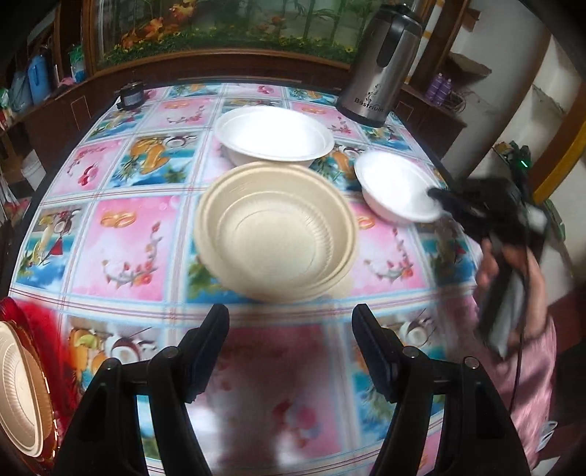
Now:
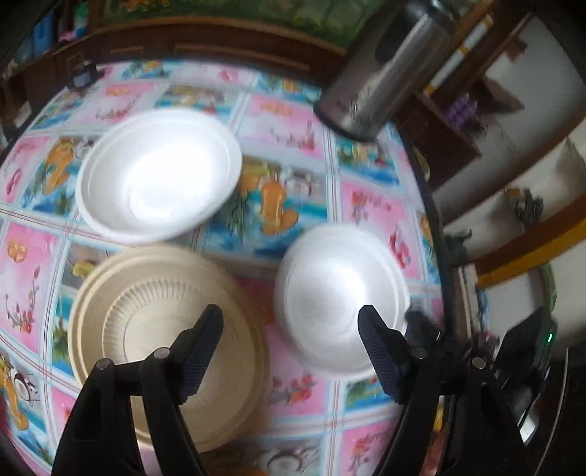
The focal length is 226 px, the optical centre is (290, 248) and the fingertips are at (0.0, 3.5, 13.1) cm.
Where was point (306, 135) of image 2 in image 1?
[341, 124]
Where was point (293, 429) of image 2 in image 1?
[411, 300]
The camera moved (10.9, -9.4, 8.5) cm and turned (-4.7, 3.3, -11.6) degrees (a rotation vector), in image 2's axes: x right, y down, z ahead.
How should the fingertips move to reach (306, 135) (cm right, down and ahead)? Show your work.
Match in image 1: (341, 124)
Lens distortion: too large to triangulate
Depth by eye ≈ 30.0 cm
Right of the camera ≈ 2.3 cm
Down from the camera ≈ -16.4 cm
Offset = (right, down, depth) - fingertips = (2.3, -16.4, 30.0) - (0.0, 3.5, 13.1) = (2.3, -19.9, 16.9) cm
Between the fingers? no
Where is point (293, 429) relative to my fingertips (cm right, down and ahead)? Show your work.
Match in image 1: (411, 300)
Lens distortion: too large to triangulate
Depth by eye ≈ 15.1 cm
Right of the camera ≈ 0.2 cm
Down from the camera ≈ 15.9 cm
Offset = (right, down, depth) - fingertips = (0.2, 15.9, 15.1) - (0.0, 3.5, 13.1) = (0.2, 12.4, 2.0) cm
Between the fingers? no
